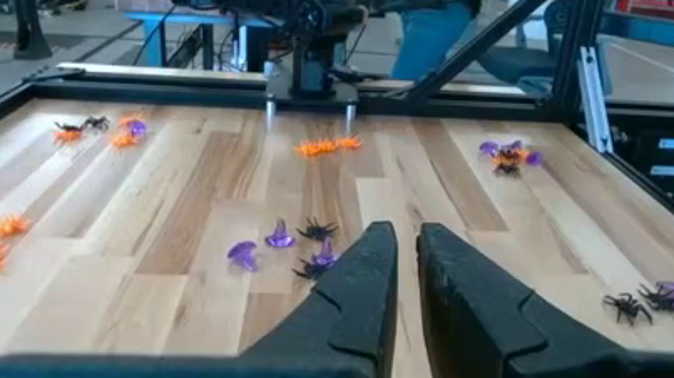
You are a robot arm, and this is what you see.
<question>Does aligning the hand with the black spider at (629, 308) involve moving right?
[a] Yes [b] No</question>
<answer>[a] Yes</answer>
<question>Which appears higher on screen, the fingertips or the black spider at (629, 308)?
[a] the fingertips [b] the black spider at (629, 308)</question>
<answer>[a] the fingertips</answer>
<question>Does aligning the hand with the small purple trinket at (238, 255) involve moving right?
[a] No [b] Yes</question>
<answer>[a] No</answer>
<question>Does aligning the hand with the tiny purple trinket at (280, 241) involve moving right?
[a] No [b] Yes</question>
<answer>[a] No</answer>
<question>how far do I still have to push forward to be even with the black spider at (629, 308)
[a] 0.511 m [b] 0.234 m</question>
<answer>[b] 0.234 m</answer>
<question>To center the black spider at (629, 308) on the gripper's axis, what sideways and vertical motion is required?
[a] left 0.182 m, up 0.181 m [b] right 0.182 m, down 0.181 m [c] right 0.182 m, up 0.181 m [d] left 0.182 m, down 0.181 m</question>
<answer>[b] right 0.182 m, down 0.181 m</answer>
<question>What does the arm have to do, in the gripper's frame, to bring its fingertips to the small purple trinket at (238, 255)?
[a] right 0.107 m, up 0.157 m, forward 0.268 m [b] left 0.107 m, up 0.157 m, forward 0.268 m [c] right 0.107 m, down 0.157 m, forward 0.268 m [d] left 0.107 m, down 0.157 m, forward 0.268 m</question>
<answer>[d] left 0.107 m, down 0.157 m, forward 0.268 m</answer>
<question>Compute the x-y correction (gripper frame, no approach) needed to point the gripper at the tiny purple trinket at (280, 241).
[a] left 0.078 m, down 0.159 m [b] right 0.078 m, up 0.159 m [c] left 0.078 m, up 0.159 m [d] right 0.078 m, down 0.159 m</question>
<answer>[a] left 0.078 m, down 0.159 m</answer>
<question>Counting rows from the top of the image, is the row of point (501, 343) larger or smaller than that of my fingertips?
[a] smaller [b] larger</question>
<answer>[b] larger</answer>
